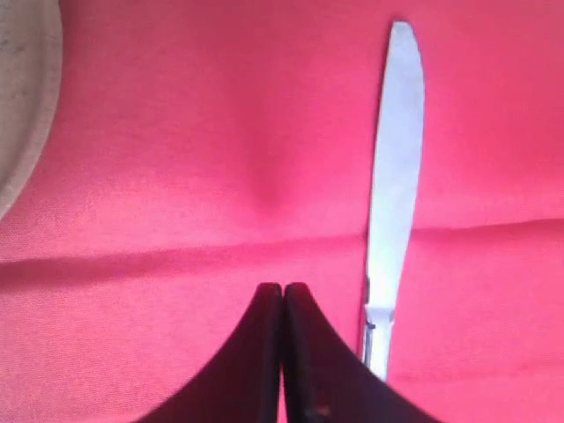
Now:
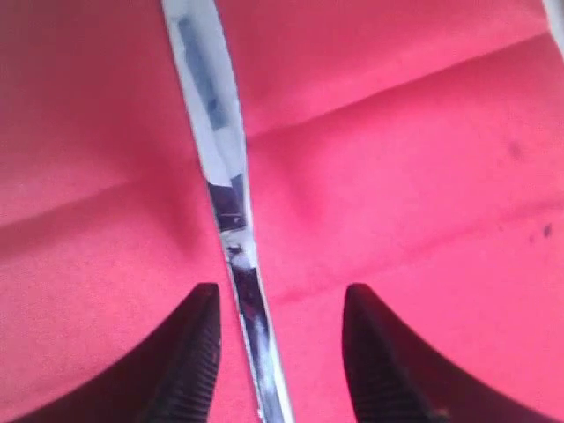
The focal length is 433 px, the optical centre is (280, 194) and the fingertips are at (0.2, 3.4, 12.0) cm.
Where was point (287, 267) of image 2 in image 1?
[411, 352]
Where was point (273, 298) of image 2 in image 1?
[392, 374]
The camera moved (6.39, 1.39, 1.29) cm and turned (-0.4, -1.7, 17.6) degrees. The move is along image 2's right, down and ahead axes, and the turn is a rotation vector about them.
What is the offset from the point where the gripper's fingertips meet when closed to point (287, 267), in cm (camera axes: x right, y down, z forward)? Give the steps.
In image 1: (411, 352)
Lens distortion: small
Corrected for the turn = (411, 352) rotated by (0.4, 1.7, -17.6) degrees = (466, 301)
Parallax in x = 466 - 287 = 179 px
Pixels from centre = 466 - 280 = 186 px
Depth = (focal length × move right - pixels from centre × move ahead) / parallax = (433 × 6.39 - 186 × 1.29) / 179 = (2766.87 - 239.94) / 179 = 2526.93 / 179 = 14.1 cm
Right of the camera = (x - centre x) × depth / focal length = (287 - 280) × 14.1 / 433 = 0.2 cm
Down from the camera = (y - centre y) × depth / focal length = (267 - 194) × 14.1 / 433 = 2.4 cm
From the fingertips = (right, down, depth) - fingertips = (0.2, 2.4, 14.1) - (0.2, 3.4, 12.0) = (0.0, -1.0, 2.1) cm
Would the fingertips close on that exact spot? no
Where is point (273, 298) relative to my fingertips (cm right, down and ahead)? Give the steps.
In image 1: (392, 374)
Lens distortion: small
Corrected for the turn = (392, 374) rotated by (0.4, 1.7, -17.6) degrees = (455, 328)
Parallax in x = 455 - 273 = 182 px
Pixels from centre = 455 - 280 = 175 px
Depth = (focal length × move right - pixels from centre × move ahead) / parallax = (433 × 6.39 - 175 × 1.29) / 182 = (2766.87 - 225.75) / 182 = 2541.12 / 182 = 14.0 cm
Right of the camera = (x - centre x) × depth / focal length = (273 - 280) × 14.0 / 433 = -0.2 cm
Down from the camera = (y - centre y) × depth / focal length = (298 - 194) × 14.0 / 433 = 3.4 cm
From the fingertips = (right, down, depth) - fingertips = (-0.2, 3.4, 14.0) - (0.2, 3.4, 12.0) = (-0.4, 0.0, 2.0) cm
Would the fingertips close on that exact spot? no
